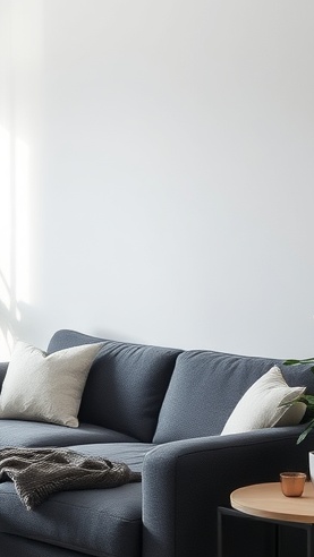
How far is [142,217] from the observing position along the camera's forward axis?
211 inches

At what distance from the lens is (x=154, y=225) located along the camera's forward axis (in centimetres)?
529

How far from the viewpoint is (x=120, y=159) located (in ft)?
17.9

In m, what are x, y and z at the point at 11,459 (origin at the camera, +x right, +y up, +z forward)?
(-0.48, -0.60, 3.92)

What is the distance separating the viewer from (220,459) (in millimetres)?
3514

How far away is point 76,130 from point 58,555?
8.32 ft

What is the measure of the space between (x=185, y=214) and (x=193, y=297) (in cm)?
36

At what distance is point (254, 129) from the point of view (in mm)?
4873

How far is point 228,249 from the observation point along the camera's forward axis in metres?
4.97

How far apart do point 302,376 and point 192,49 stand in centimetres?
163

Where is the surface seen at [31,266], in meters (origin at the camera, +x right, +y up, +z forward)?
(-0.63, 0.06, 5.94)

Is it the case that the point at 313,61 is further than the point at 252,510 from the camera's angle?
Yes

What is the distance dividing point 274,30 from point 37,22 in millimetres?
1525

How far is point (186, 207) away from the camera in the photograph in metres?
5.15

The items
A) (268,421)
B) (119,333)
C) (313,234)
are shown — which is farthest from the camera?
(119,333)

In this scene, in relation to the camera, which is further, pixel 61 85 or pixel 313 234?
pixel 61 85

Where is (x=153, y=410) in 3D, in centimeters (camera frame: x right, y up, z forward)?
(-1, -54, 484)

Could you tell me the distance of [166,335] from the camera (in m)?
5.24

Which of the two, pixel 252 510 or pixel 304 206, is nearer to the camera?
pixel 252 510

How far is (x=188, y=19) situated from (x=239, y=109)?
0.49 m

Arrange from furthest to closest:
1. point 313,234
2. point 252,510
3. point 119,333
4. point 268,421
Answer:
point 119,333 > point 313,234 > point 268,421 > point 252,510

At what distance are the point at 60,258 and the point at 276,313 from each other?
139cm

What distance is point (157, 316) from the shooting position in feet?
17.3
